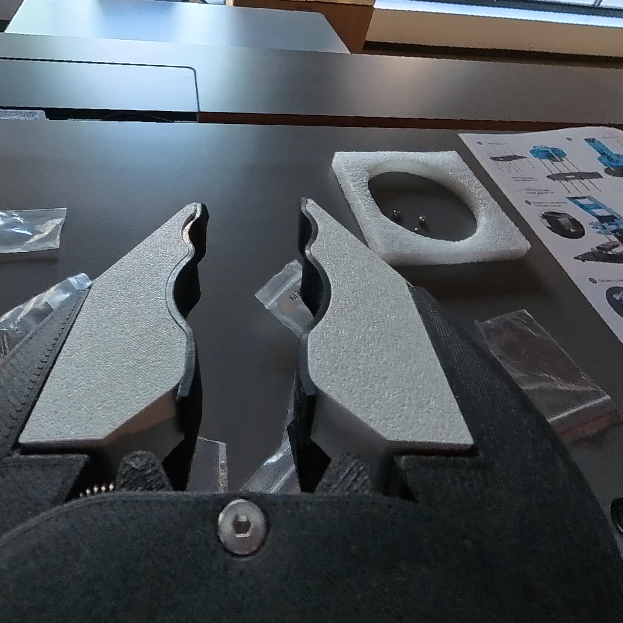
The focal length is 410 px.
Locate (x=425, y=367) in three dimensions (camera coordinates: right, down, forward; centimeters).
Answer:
(2.0, 0.9, 8.2)

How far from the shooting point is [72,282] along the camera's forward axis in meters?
0.225

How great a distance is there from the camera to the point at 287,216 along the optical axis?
29.8 cm

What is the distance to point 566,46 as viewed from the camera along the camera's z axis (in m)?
3.568

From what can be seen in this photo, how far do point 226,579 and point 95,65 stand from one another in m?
0.476

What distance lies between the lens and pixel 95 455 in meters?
0.063

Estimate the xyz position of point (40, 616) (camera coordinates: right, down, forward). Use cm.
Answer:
(-2.9, 3.2, 4.6)

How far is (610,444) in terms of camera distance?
255 millimetres

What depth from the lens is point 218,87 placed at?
0.386m

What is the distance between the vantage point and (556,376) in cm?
27.2

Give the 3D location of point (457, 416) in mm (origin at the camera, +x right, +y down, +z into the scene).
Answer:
(23, 16, 75)

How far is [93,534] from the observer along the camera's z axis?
5.2 centimetres

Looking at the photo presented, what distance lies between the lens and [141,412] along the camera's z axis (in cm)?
6.8
